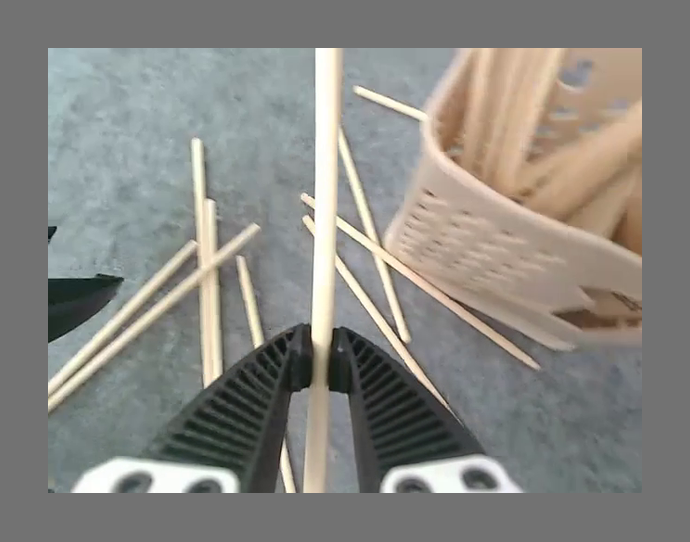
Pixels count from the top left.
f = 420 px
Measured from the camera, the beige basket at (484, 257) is nineteen centimetres away.
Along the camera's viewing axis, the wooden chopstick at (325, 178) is twelve centimetres out.
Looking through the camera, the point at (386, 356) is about twelve centimetres away.
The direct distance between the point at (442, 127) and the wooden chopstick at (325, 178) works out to five centimetres.
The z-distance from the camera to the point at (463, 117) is sixteen centimetres.
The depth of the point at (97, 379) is twenty-seven centimetres.
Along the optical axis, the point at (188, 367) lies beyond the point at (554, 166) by nine centimetres.
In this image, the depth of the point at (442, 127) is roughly fourteen centimetres.
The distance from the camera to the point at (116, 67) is thirty-one centimetres.
